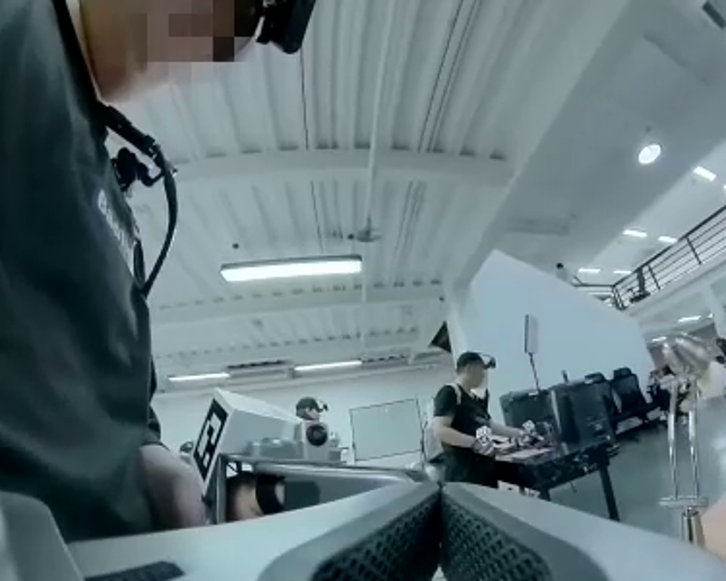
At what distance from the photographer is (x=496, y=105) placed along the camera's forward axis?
5.377 ft

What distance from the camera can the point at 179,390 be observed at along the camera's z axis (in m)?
4.82

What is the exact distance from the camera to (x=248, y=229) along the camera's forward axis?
258.5 centimetres

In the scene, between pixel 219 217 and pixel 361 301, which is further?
pixel 361 301

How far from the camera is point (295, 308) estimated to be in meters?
3.63

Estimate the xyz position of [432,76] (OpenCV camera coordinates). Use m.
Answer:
(0.321, -1.246, 1.525)

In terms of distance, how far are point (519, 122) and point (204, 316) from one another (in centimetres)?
374.4

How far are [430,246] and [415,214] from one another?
0.54 m

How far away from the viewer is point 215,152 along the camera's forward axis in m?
1.90

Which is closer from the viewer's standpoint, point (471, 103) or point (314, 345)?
point (471, 103)

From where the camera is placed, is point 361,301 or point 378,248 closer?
point 378,248

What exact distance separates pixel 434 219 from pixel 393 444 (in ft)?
12.56

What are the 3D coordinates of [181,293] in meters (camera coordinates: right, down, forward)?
(-2.088, -0.027, 3.319)

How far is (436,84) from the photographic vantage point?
156.4 cm

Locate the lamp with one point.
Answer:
(676, 438)

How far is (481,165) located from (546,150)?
49.2 cm

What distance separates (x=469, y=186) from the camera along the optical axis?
2288 mm

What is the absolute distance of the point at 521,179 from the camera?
6.155 feet
